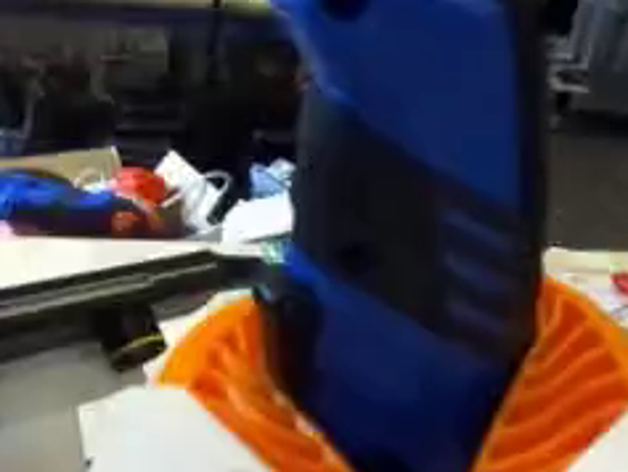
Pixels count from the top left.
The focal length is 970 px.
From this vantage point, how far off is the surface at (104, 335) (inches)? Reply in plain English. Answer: Measured from the camera, the surface at (104, 335) is 12.2 inches away.
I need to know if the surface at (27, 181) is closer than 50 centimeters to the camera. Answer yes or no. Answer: no
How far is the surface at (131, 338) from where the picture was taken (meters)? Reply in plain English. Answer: From the lens, the surface at (131, 338) is about 0.310 meters away.
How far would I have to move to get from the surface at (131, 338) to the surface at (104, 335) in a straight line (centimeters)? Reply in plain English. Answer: The vector from the surface at (131, 338) to the surface at (104, 335) has a length of 0.8 centimeters.
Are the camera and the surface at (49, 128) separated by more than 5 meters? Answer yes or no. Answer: no
